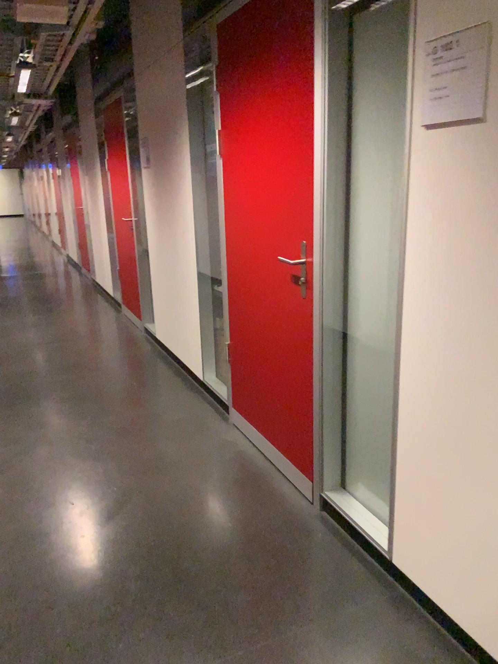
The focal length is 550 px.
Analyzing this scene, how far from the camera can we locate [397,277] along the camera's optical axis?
1.77m

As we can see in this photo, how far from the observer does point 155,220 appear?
426 centimetres

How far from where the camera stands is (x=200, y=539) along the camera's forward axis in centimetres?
218

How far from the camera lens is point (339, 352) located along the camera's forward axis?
218 centimetres

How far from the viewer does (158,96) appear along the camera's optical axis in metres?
3.87

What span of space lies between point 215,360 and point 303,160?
176 cm

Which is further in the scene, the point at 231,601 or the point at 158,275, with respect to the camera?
the point at 158,275

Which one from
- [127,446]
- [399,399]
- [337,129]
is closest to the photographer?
[399,399]

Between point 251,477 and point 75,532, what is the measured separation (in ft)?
2.73

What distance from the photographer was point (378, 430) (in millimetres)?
2049

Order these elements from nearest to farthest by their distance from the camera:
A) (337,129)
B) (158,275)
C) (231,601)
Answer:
(231,601)
(337,129)
(158,275)

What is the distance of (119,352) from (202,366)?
3.67 ft

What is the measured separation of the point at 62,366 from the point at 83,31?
238cm

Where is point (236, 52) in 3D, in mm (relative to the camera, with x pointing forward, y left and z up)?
(2574, 56, 1274)

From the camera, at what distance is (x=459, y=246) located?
1.42 meters

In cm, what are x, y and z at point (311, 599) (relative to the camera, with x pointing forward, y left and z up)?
(185, -21, -92)

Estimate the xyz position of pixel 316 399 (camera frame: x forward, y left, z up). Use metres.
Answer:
(2.28, -0.28, -0.31)

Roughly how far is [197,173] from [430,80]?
2057 millimetres

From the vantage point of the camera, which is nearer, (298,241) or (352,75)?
(352,75)

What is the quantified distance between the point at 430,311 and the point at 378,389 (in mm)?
537

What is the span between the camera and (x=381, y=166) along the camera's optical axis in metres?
1.84

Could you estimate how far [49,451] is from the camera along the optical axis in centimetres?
293

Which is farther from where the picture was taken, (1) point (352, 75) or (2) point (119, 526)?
(2) point (119, 526)
